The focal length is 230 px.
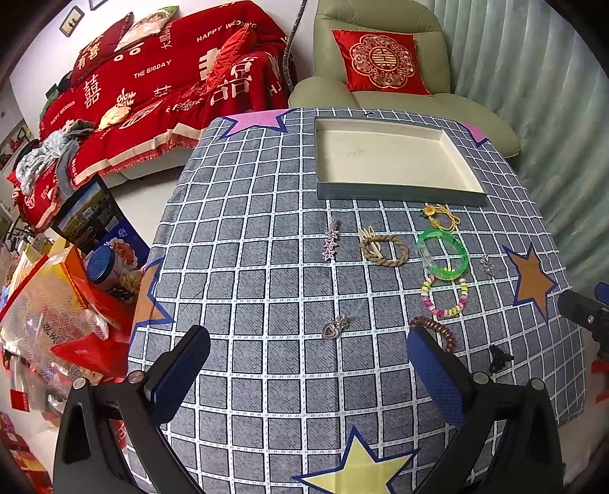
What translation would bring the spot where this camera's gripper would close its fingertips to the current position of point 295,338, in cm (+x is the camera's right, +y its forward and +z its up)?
(-1.2, 11.0, -4.9)

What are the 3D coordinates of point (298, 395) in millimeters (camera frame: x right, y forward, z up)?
(-9, 210, -137)

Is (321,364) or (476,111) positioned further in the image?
(476,111)

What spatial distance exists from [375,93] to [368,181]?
0.770 m

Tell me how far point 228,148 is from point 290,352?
0.396m

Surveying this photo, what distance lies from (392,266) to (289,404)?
0.646 ft

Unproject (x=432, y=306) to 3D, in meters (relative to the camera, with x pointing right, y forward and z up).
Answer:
(0.145, 0.242, -0.053)

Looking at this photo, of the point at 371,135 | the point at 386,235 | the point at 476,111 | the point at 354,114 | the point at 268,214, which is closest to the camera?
the point at 386,235

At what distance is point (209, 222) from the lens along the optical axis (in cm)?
32.3

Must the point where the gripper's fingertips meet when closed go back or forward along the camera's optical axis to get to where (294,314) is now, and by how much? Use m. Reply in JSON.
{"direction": "forward", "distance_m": 0.123}

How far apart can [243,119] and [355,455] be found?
661mm

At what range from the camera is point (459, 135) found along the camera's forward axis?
448 mm

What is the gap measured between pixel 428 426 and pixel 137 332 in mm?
366

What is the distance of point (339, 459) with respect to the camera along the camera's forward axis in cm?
17.2

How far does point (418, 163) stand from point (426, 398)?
0.376 metres

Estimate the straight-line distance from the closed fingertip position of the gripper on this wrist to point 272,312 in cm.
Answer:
13.2

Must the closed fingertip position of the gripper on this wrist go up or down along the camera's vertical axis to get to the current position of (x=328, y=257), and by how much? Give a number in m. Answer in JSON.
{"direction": "up", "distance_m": 0.038}

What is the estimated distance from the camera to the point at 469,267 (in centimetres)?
26.9

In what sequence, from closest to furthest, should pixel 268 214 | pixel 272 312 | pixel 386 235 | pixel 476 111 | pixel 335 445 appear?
pixel 335 445 < pixel 272 312 < pixel 386 235 < pixel 268 214 < pixel 476 111

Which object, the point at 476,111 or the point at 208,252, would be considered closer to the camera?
the point at 208,252

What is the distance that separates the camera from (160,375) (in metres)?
0.066

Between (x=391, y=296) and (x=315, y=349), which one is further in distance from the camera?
(x=391, y=296)

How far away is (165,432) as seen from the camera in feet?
0.590

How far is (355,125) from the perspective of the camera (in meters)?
0.415

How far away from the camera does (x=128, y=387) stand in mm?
57

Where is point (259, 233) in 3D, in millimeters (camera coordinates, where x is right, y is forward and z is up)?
(-65, 309, 36)

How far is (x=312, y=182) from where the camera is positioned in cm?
35.4
